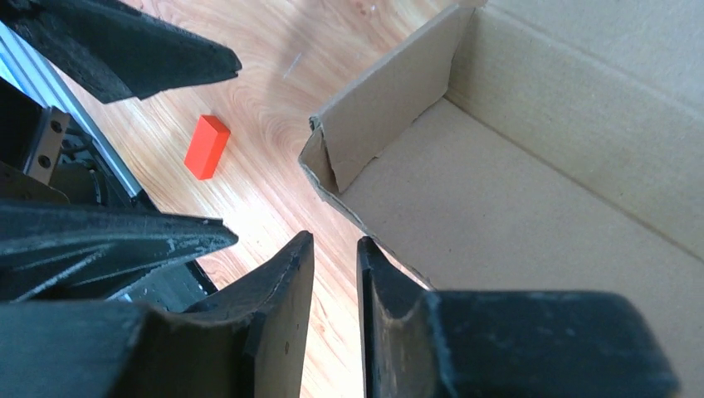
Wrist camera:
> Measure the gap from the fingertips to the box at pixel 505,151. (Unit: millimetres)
roughly 99 millimetres
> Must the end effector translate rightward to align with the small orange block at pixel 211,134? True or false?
false
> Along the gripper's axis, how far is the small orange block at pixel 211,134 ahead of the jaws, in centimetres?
roughly 13.9 centimetres
